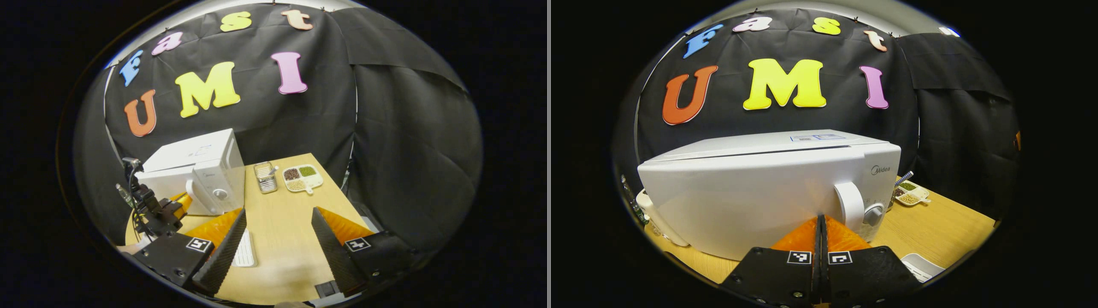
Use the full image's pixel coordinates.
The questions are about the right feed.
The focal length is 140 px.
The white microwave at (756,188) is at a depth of 11.1 cm.
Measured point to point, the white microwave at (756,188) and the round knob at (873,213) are 16.3 cm apart.
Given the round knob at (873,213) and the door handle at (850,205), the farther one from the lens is the round knob.
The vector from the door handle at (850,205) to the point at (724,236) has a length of 16.6 cm.
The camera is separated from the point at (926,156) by 76.6 cm.
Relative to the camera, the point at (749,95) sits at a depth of 45.2 cm.
